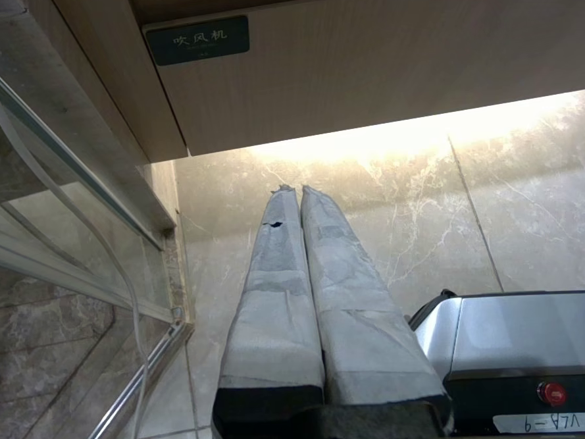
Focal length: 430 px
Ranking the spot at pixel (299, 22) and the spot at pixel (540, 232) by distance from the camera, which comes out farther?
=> Probably the spot at pixel (540, 232).
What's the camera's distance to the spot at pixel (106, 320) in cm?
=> Approximately 62.3 cm.
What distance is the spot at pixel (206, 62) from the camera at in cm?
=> About 40.4 cm.
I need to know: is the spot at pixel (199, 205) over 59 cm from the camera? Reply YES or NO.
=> YES.
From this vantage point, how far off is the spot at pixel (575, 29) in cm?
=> 52.1 cm from the camera.
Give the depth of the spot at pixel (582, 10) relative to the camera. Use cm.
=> 48.5 cm from the camera.
